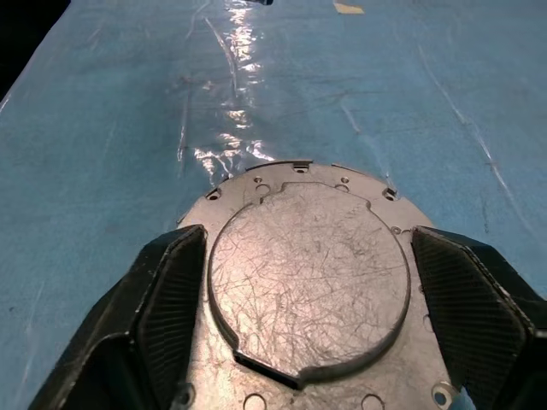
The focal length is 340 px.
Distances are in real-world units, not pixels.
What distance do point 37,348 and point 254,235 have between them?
0.095m

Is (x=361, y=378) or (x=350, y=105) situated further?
(x=350, y=105)

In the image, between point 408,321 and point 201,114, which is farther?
point 201,114

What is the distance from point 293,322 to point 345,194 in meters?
0.046

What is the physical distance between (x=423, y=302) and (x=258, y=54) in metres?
0.234

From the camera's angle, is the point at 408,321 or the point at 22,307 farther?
the point at 22,307

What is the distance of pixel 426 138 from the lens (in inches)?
7.83

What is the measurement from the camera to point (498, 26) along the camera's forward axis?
0.976ft

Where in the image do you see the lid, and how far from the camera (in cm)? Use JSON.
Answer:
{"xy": [308, 272], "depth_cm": 9.0}

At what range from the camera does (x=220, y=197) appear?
0.117 metres

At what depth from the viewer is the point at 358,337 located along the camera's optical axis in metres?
0.078

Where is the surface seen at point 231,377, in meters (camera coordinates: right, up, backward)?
(-0.009, -0.038, -0.076)

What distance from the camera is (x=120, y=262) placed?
0.476 ft

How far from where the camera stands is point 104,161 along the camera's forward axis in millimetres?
185

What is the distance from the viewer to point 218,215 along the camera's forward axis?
11.1cm

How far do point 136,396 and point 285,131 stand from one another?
6.58 inches

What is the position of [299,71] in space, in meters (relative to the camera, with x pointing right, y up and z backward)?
(0.022, 0.100, -0.249)

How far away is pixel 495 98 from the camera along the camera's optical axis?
22.6 centimetres
